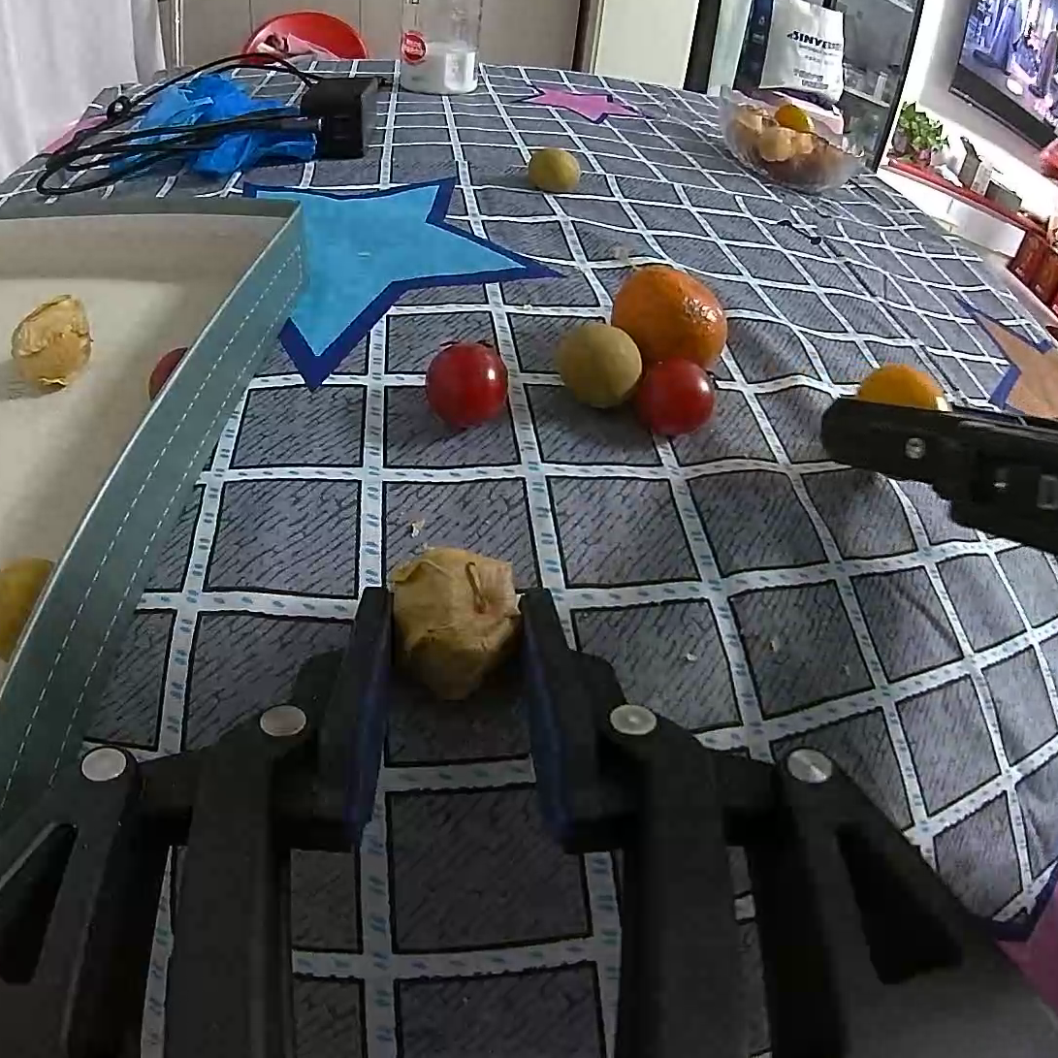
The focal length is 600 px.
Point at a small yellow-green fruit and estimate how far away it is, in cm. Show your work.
Location: (598, 360)
Opposite edges: (576, 328), (624, 400)
Size in pixels = √((624 - 576)² + (400 - 328)²) = 87 px
Actual size ≈ 2.5 cm
Depth = focal length × actual size / size in pixels = 600 × 2.5 / 87 = 17.2 cm
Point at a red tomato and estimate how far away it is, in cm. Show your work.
Location: (468, 381)
Opposite edges: (466, 342), (466, 426)
Size in pixels = 426 - 342 = 84 px
Actual size ≈ 2.3 cm
Depth = focal length × actual size / size in pixels = 600 × 2.3 / 84 = 16.4 cm
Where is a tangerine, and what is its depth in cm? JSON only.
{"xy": [662, 306], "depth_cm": 17.1}
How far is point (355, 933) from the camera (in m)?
0.082
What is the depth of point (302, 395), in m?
0.175
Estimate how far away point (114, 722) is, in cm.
10.5
